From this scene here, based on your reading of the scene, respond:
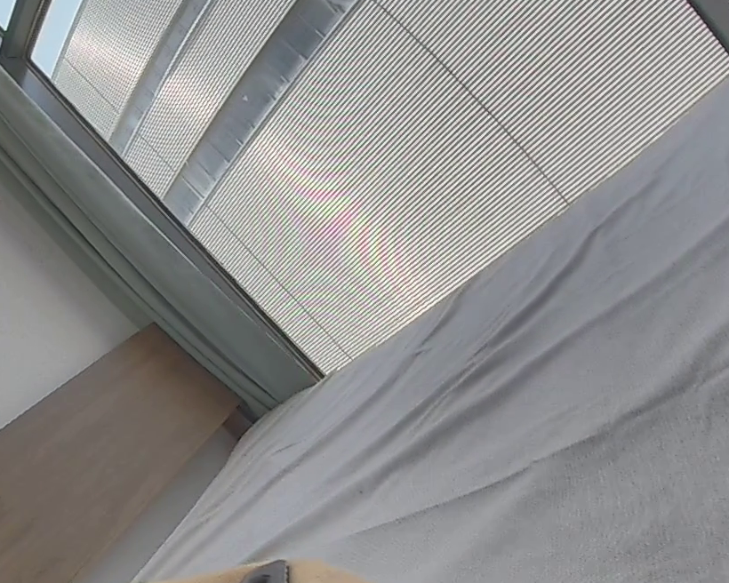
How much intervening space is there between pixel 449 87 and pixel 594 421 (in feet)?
2.838

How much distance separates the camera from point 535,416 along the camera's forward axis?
395mm

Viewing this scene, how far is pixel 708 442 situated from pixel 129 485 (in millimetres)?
1173

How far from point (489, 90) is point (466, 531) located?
0.921m

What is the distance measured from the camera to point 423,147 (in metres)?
1.065

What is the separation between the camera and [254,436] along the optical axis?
1.188 meters

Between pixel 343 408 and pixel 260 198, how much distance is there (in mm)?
662

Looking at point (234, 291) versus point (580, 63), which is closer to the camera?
point (580, 63)

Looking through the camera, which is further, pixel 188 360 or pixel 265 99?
pixel 188 360

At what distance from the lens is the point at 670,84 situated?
0.855 metres

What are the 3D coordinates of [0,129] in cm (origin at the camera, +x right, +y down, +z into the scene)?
(-118.9, -57.3, 120.2)

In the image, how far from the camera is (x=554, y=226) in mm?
830

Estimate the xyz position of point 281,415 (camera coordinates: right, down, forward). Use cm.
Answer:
(-22.4, 33.9, 121.3)

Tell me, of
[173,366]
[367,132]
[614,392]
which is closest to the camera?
[614,392]

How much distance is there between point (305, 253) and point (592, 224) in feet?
2.541

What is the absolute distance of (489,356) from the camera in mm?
575

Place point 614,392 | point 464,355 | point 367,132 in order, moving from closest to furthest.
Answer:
1. point 614,392
2. point 464,355
3. point 367,132

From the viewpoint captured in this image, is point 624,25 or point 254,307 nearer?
point 624,25

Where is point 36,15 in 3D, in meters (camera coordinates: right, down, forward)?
(-1.109, -1.007, 1.228)

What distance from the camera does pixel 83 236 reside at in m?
1.278

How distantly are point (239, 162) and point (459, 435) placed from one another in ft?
3.305

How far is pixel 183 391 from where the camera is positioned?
1285mm

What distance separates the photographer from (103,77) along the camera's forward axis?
124.0 centimetres
